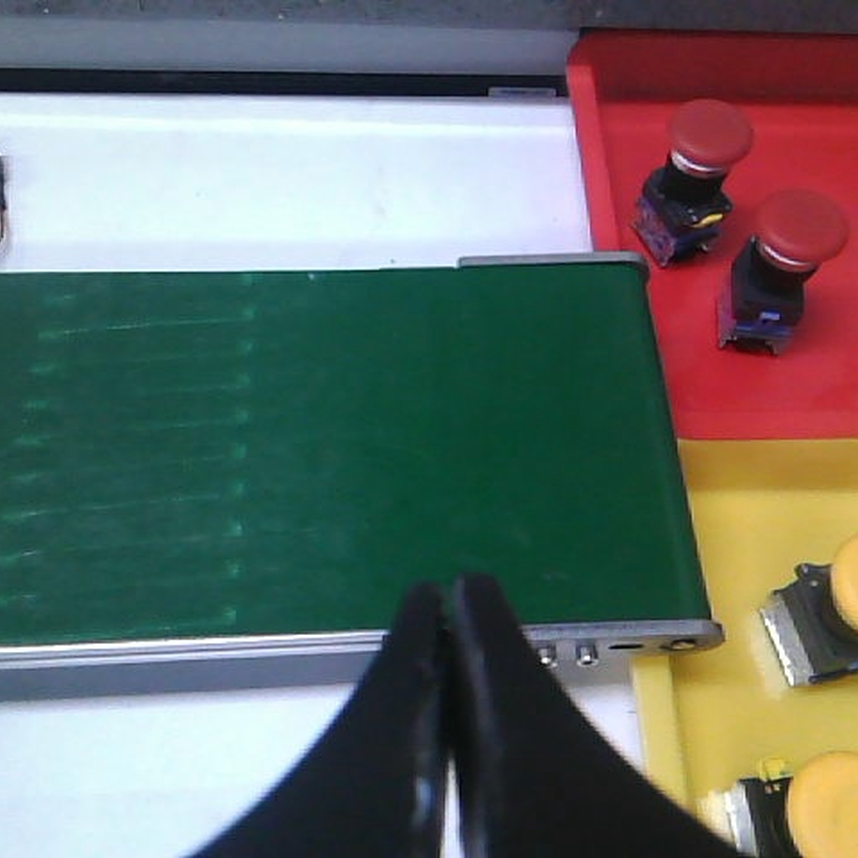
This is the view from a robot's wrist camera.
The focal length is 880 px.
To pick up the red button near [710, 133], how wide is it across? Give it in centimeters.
3.7 centimetres.
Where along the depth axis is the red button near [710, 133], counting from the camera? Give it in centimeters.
39.0 centimetres.
